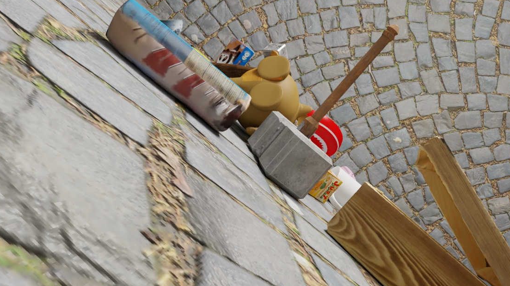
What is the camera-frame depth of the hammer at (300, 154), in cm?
70.7
